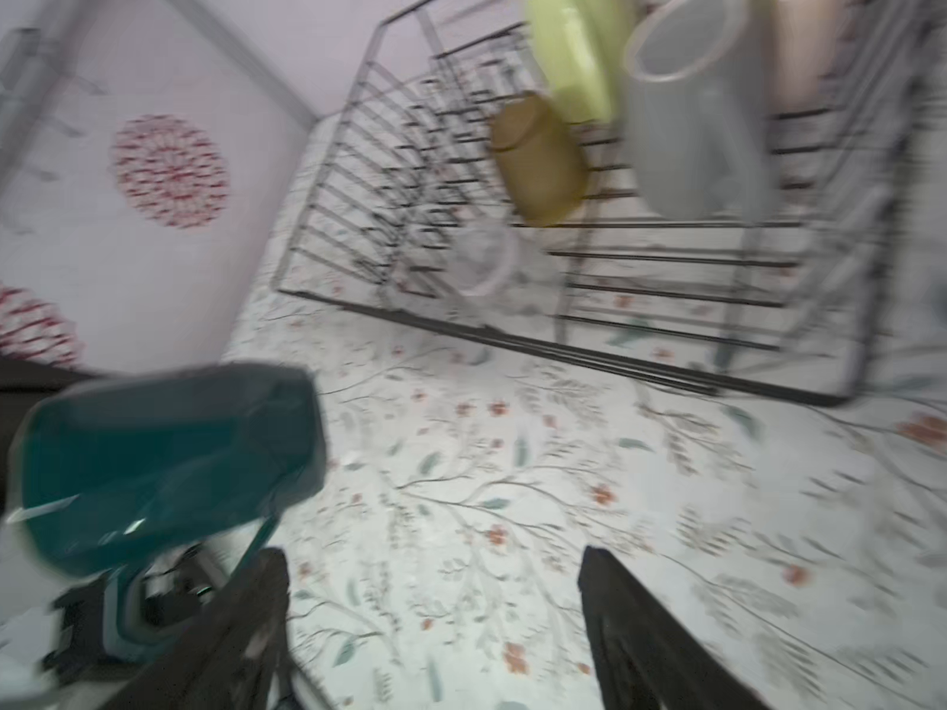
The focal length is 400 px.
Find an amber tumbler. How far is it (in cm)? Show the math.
Position in the image: (539, 156)
Opposite edges: (501, 177), (576, 142)
Span in pixels = sqrt((576 - 501)^2 + (177 - 142)^2) = 83 px
True span: about 6.1 cm
Distance = focal length * true span / span in pixels = 400 * 6.1 / 83 = 29.4 cm
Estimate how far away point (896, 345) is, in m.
0.22
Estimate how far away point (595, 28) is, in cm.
29.2
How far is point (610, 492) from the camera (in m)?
0.28
